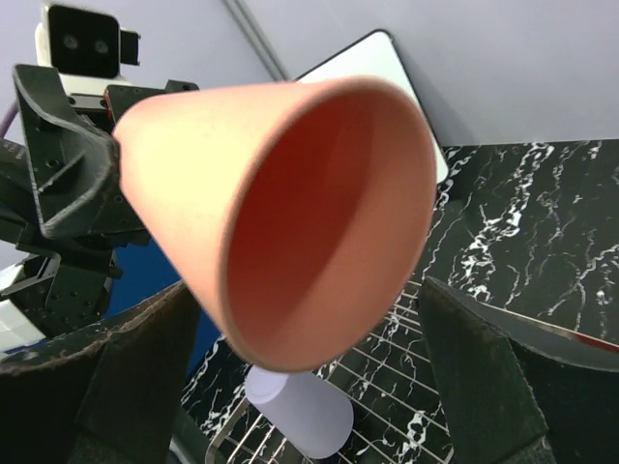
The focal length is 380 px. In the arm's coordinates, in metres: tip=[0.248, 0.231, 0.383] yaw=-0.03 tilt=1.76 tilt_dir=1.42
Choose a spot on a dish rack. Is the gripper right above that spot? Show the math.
Dish rack: pixel (383, 374)
Where the gripper would land: (308, 285)
Gap right in the image: about -0.103 m (measured parallel to the ground, though from here the point appears right of the landing spot)
Gap up in the image: about 0.190 m (measured parallel to the ground, though from here the point appears below the landing spot)
Image right, in the arm's axes = (cos(yaw), sin(yaw)) = (cos(-0.03), sin(-0.03)) = (1.000, -0.030)
Image up, in the arm's axes = (-sin(yaw), cos(yaw)) = (0.030, 1.000)
Move = gap right * image right + gap up * image up = -0.103 * (1.000, -0.030) + 0.190 * (0.030, 1.000) = (-0.097, 0.193) m
Goal = tip + move = (0.248, 0.231) + (-0.097, 0.193) = (0.151, 0.424) m
Length of the move = sqrt((-0.097)^2 + 0.193^2) = 0.216 m
Lined up (within 0.02 m)? 0.216 >= 0.02, so no
